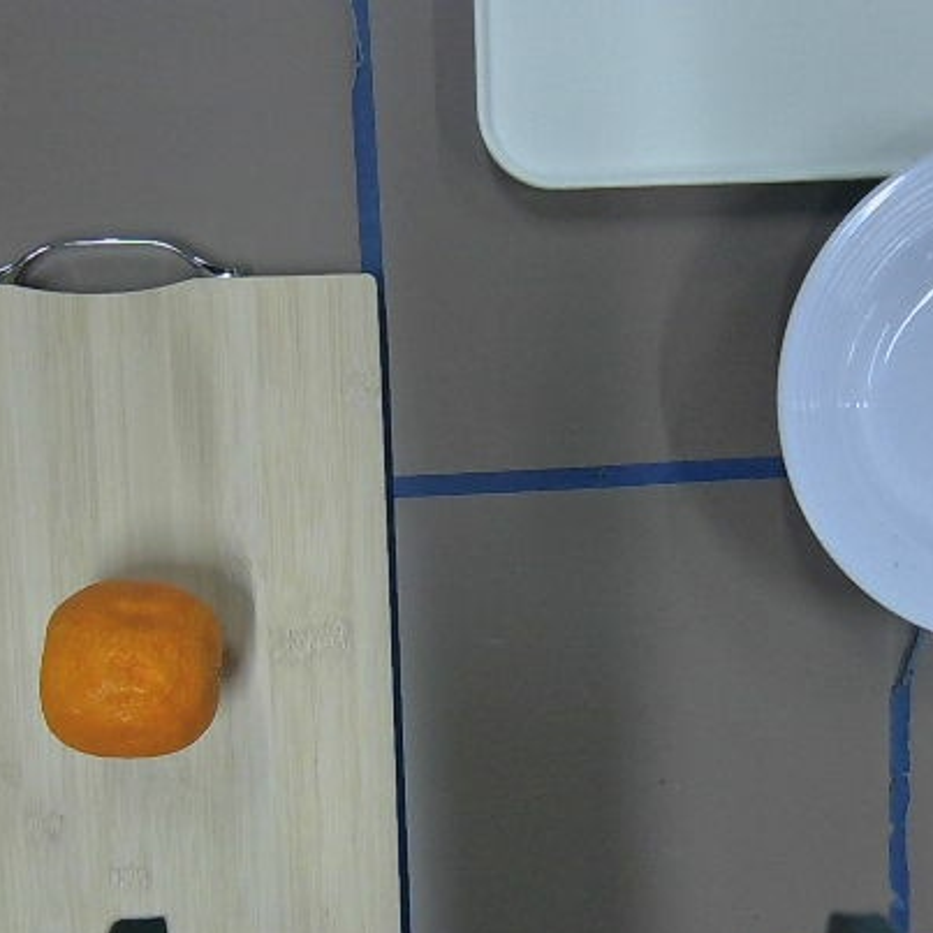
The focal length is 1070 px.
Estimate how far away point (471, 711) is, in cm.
50.0
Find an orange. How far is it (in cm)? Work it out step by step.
Pixel: (133, 649)
Opposite edges: (42, 669), (221, 669)
Apparent span = 221 - 42 = 179 px
Real span: about 7.1 cm
Depth = focal length * real span / apparent span = 1070 * 7.1 / 179 = 42.4 cm
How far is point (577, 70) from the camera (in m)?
0.47
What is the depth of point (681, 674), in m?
0.50
